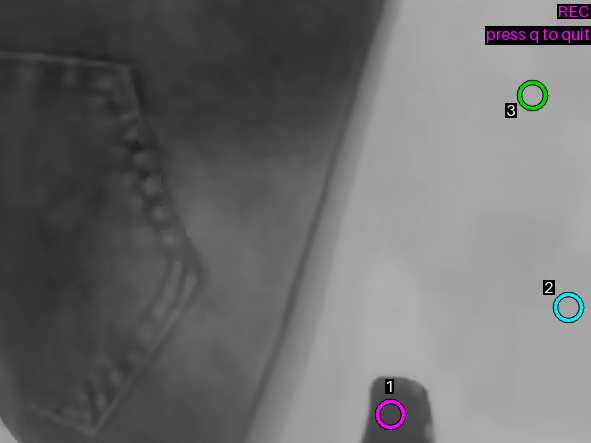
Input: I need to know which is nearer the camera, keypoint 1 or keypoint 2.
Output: keypoint 1
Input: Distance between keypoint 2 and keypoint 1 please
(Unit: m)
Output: around 0.148 m
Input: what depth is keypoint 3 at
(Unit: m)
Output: around 0.249 m
